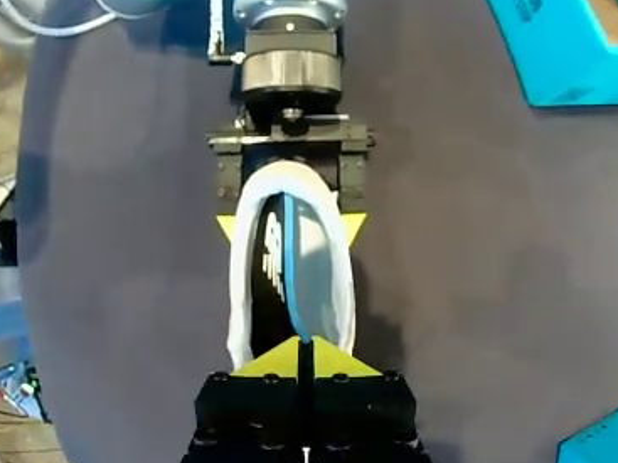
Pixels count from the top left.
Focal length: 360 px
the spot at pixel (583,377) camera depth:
30cm
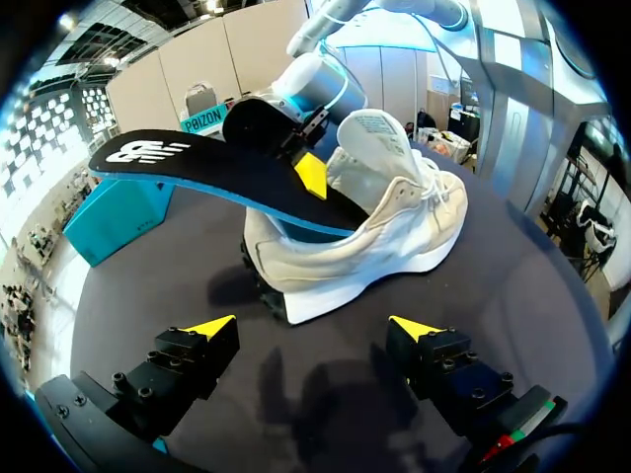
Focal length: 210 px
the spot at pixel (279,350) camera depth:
18cm
